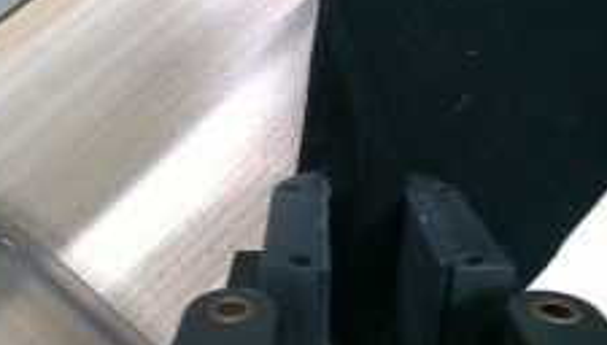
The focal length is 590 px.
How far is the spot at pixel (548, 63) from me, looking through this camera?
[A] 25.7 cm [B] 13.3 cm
[B]
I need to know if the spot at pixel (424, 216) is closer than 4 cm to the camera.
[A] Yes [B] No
[B]
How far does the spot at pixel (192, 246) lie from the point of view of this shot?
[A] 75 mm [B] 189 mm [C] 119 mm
[C]
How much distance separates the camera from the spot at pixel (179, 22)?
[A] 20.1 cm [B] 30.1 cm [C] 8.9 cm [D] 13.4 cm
[D]
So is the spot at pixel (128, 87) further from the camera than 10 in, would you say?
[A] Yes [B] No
[B]
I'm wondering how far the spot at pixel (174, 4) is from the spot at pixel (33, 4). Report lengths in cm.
2.9 cm
